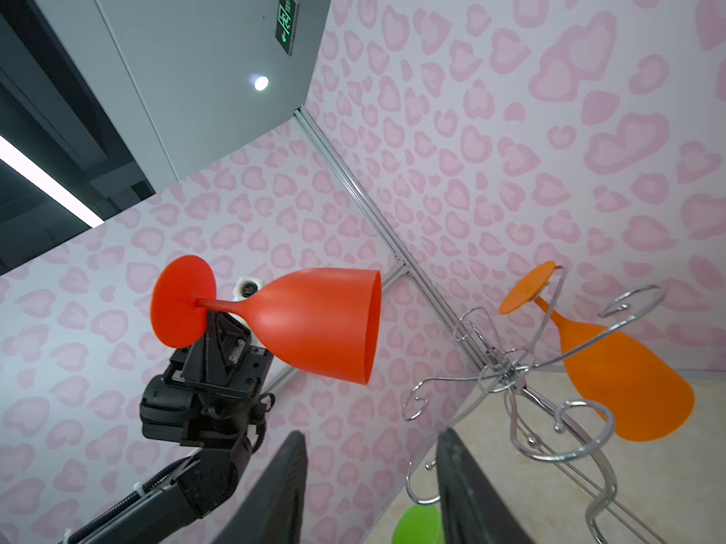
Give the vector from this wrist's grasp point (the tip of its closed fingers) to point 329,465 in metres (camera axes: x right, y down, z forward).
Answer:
(-0.086, 0.417, 0.691)

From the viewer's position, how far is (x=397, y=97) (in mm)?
682

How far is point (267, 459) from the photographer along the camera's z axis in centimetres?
74.4

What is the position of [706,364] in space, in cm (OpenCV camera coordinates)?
(56.8, 14.2, 49.1)

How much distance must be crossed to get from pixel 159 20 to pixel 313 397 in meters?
1.955

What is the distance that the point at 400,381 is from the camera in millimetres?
896

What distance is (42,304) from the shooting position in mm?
671

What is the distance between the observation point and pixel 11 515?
58.1cm

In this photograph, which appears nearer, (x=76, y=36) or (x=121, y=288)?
(x=121, y=288)

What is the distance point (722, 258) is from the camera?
0.408 metres

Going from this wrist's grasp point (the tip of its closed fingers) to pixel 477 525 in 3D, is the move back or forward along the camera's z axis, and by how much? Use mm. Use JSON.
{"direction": "back", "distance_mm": 34}

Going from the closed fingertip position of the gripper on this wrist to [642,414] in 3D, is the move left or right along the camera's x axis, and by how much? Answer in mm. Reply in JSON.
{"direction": "right", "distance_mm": 266}

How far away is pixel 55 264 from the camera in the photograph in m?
0.694

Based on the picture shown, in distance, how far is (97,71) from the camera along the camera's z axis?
1625 mm

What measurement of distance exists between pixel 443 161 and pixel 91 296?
0.848 meters

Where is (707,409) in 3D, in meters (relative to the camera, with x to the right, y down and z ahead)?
(0.505, 0.188, 0.434)

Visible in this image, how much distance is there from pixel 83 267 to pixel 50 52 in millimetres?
2092

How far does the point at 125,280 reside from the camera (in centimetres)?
73.3

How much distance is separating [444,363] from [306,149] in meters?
0.764

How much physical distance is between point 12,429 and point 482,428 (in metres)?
0.985

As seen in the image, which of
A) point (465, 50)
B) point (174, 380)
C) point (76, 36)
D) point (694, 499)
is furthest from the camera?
point (76, 36)

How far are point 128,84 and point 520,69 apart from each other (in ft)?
7.085

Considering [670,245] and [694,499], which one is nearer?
[694,499]

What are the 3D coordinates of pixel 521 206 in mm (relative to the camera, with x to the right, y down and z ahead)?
(313, -121, 594)

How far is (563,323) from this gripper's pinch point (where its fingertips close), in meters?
0.312

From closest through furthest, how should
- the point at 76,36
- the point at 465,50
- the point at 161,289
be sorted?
the point at 161,289 → the point at 465,50 → the point at 76,36
